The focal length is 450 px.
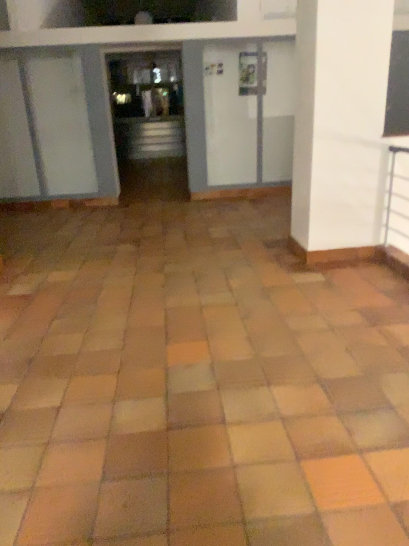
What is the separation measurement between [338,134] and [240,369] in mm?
2152

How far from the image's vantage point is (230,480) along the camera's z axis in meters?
1.69

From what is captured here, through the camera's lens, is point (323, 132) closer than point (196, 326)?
No

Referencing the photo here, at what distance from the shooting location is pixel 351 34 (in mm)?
3311

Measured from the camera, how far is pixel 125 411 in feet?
6.89

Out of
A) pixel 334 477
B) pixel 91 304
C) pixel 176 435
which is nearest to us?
pixel 334 477

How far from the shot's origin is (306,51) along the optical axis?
3.35 meters

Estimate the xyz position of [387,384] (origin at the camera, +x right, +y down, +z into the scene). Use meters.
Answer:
(0.91, 0.58, 2.21)

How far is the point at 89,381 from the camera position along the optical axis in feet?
7.71

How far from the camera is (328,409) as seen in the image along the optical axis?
2.06 metres

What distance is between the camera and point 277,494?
1613 millimetres

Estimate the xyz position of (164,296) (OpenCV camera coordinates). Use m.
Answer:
(-0.30, 0.22, 3.37)

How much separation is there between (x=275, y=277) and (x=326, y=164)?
3.29 ft

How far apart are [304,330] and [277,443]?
104 centimetres

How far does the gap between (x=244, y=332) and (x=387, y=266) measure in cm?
167

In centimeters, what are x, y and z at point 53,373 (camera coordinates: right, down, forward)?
(-82, 58, 245)

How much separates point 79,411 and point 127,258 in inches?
89.9

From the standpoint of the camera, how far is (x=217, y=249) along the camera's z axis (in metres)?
4.40

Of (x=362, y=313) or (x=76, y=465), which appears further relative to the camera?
(x=362, y=313)

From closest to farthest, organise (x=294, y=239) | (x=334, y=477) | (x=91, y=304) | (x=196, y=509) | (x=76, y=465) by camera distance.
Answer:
(x=196, y=509), (x=334, y=477), (x=76, y=465), (x=91, y=304), (x=294, y=239)

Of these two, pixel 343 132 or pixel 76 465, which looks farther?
pixel 343 132

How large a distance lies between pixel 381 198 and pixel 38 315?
289 cm

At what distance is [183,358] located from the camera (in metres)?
2.53
